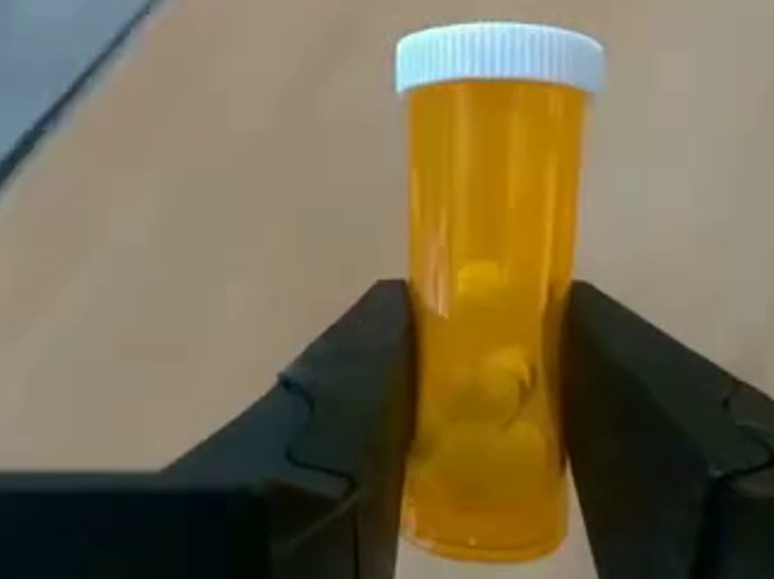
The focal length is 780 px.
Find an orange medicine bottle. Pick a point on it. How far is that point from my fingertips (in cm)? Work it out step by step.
Where the fingertips would meet: pixel (497, 322), depth ~ 11.0 cm
Orange medicine bottle: pixel (497, 78), depth ~ 9.3 cm
Ahead = object depth - fingertip depth = 9.3 - 11.0 = -1.7 cm
Right of the fingertips ~ -0.1 cm
Down from the fingertips ~ -3.2 cm
Total distance = sqrt(ahead**2 + right**2 + down**2) = sqrt((-1.7)**2 + (-0.1)**2 + (-3.2)**2) = 3.6 cm
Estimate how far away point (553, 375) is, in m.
0.094
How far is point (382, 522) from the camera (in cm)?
7.1
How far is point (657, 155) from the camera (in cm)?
31.6
